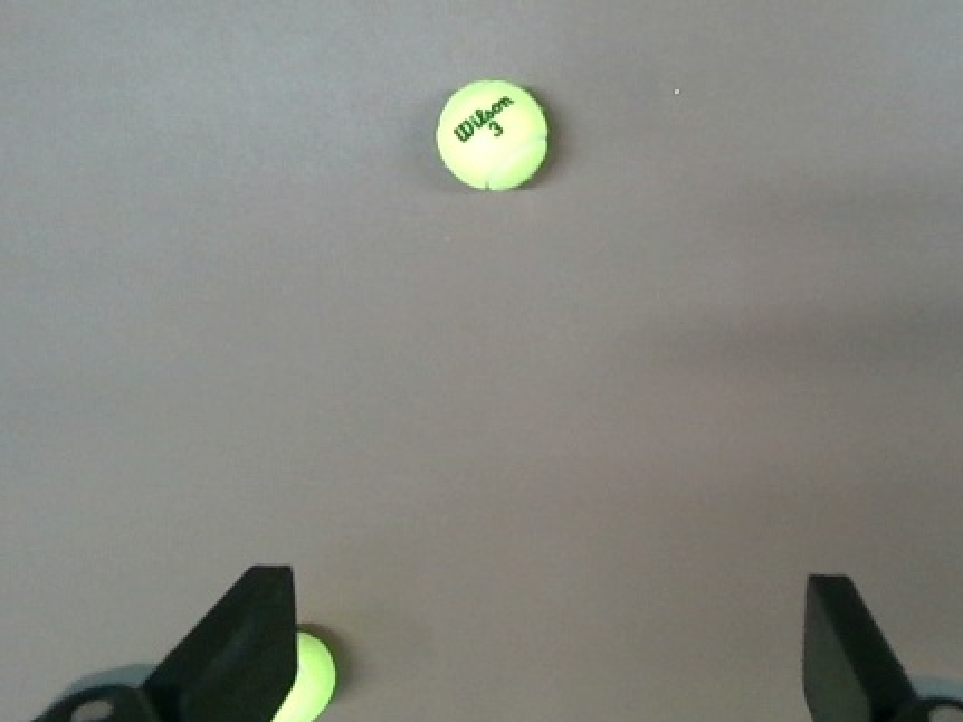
Along the approach direction, how far is the ball near [492, 135] past the fingertips?
a: 37.2 centimeters b: 21.4 centimeters
-> a
Could you tell me the side and height adjustment to line the gripper up with the ball near [492, 135]?
a: 5.9 centimeters right, then 12.7 centimeters down b: 5.9 centimeters left, then 12.7 centimeters up c: 5.9 centimeters right, then 12.7 centimeters up d: 5.9 centimeters left, then 12.7 centimeters down
-> b
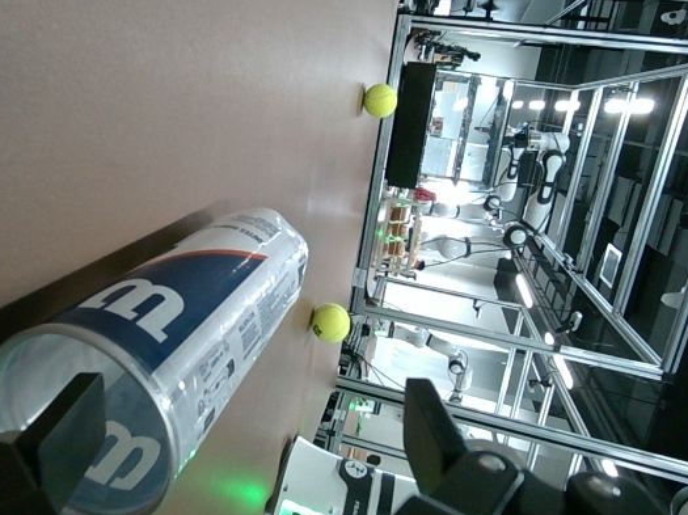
Along the approach direction, how far is the can near [173, 336] past the fingertips?
a: 6.7 centimeters b: 12.5 centimeters c: 3.6 centimeters d: 1.9 centimeters
-> d
Could you tell me the side and height adjustment to line the gripper up with the can near [173, 336]?
a: 3.0 centimeters right, then 1.7 centimeters up b: 3.0 centimeters left, then 1.7 centimeters up
-> b
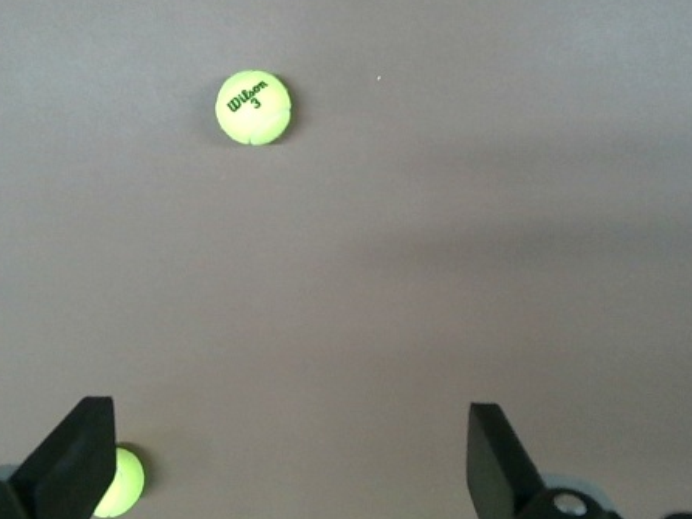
Along the approach direction, how far is the ball near [254, 101] past the fingertips?
a: 19.5 centimeters b: 74.7 centimeters c: 10.0 centimeters d: 38.2 centimeters
-> d
Could you tell me the side and height adjustment to line the gripper up with the ball near [254, 101]?
a: 5.7 centimeters right, then 12.5 centimeters down b: 5.7 centimeters left, then 12.5 centimeters down c: 5.7 centimeters right, then 12.5 centimeters up d: 5.7 centimeters left, then 12.5 centimeters up
-> d
